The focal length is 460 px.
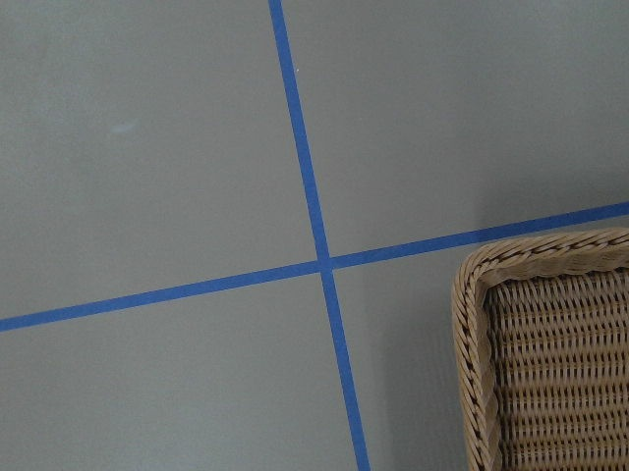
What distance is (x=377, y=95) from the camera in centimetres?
37.3

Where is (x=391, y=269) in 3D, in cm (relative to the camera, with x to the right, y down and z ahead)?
(6.3, 2.6, 37.5)

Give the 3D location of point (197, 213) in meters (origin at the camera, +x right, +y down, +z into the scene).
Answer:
(-0.099, -0.020, 0.384)

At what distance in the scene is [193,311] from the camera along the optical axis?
386mm

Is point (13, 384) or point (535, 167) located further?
point (13, 384)

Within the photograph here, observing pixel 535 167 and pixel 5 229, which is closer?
pixel 535 167

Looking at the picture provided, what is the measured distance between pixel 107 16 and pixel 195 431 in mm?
361

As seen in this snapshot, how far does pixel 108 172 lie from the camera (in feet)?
1.27

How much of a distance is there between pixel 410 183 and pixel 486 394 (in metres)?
0.17

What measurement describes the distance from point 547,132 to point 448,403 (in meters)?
0.23

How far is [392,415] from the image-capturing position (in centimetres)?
37.8

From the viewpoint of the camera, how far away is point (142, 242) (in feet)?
1.27

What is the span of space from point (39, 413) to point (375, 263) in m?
0.32

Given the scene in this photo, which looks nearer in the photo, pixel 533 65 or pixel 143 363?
pixel 533 65

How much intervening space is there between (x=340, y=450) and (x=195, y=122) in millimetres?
301

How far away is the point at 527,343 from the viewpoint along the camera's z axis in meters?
0.35

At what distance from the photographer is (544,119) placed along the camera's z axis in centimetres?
36.6

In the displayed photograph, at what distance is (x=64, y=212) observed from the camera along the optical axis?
39.1 cm

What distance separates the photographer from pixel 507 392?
0.35m

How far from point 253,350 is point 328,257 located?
0.10m

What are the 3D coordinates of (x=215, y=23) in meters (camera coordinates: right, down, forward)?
(-0.082, -0.179, 0.379)
